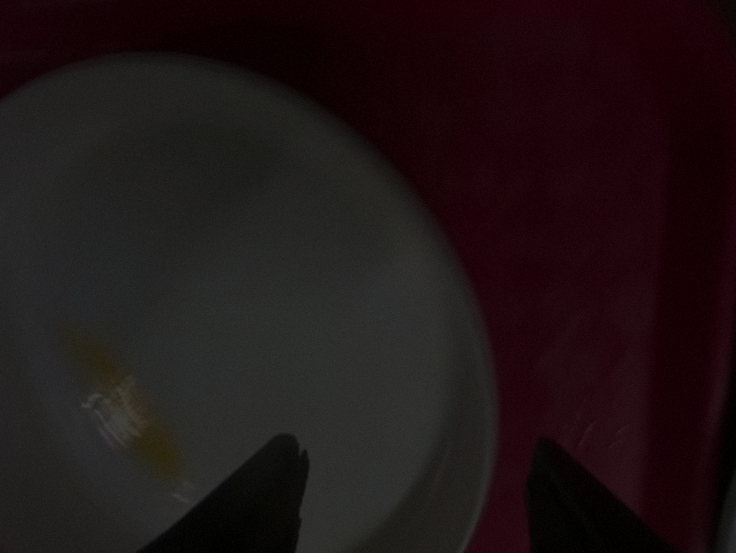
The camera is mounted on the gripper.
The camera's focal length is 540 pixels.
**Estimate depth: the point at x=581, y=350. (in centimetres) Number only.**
15

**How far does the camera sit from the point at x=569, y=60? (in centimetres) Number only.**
13

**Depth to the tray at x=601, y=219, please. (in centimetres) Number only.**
14

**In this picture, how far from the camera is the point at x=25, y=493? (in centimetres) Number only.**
19

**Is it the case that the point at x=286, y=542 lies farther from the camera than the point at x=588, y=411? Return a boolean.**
false

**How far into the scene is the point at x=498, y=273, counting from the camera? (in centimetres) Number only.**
15

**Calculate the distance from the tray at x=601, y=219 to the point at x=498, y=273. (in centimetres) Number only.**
3

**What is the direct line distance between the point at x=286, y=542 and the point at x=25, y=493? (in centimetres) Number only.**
15

